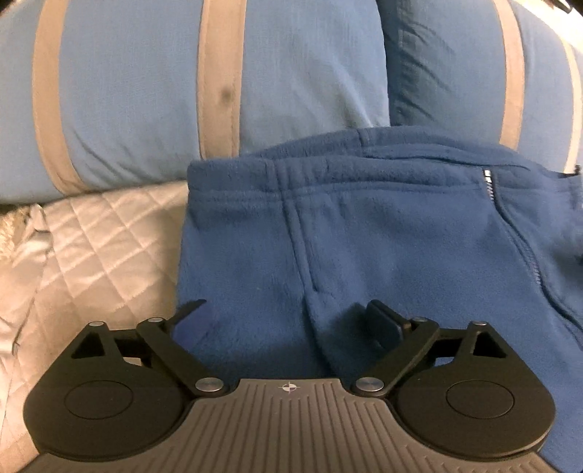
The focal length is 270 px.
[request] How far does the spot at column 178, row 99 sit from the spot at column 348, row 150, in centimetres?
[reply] 15.3
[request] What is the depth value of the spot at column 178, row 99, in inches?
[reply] 7.9
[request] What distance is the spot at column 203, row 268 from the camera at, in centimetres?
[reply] 15.9
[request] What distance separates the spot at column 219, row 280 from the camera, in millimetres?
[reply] 154
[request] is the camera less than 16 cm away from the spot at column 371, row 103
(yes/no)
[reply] No.
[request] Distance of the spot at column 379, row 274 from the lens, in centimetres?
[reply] 15.7
